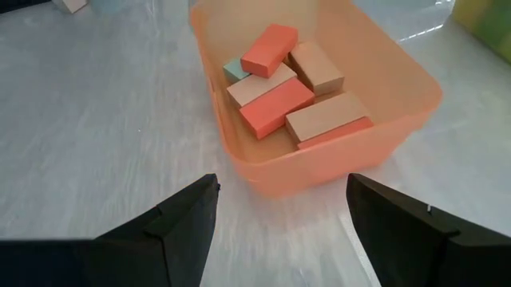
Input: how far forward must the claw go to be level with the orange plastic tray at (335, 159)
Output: Estimated 47 millimeters.
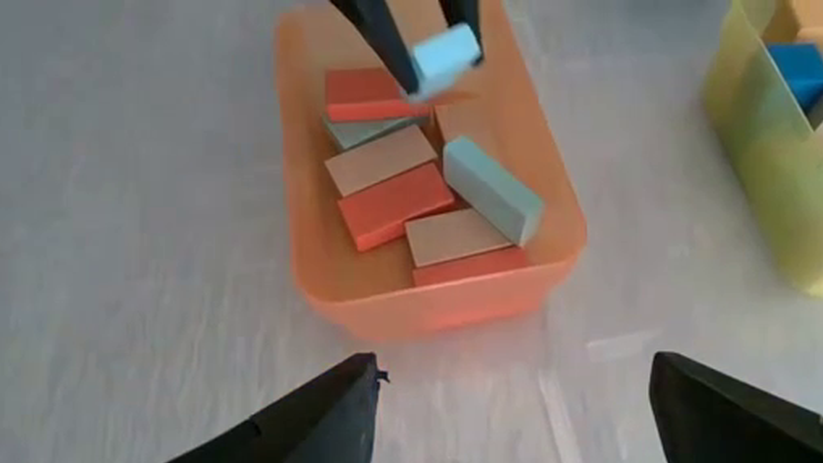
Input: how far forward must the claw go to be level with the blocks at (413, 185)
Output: Estimated 202 millimeters.
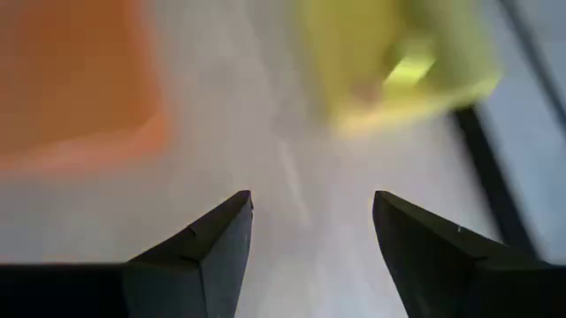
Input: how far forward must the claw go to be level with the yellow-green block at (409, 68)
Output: Estimated 170 millimeters.
